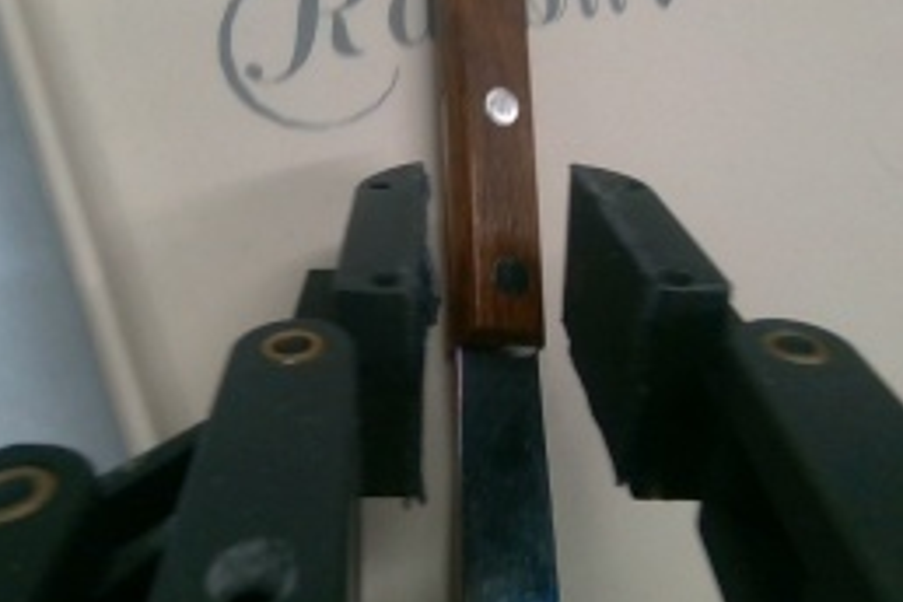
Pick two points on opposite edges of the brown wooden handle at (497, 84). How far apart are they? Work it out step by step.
Physical size ≈ 1.3 cm
Opposite edges: (444, 88), (528, 83)
Size in the image = √((528 - 444)² + (88 - 83)²) = 84 px
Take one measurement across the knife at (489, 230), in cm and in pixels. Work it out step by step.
Physical size ≈ 1.3 cm
Opposite edges: (445, 233), (536, 228)
Size in the image = √((536 - 445)² + (233 - 228)²) = 91 px
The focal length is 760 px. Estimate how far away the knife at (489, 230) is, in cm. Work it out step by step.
Depth = focal length × physical size / size in the image = 760 × 1.3 / 91 = 10.9 cm
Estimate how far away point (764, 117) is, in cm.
15.5
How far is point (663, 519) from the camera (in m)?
0.115
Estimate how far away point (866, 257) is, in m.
0.151
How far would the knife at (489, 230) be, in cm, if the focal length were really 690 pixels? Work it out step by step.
Depth = focal length × physical size / size in the image = 690 × 1.3 / 91 = 9.9 cm
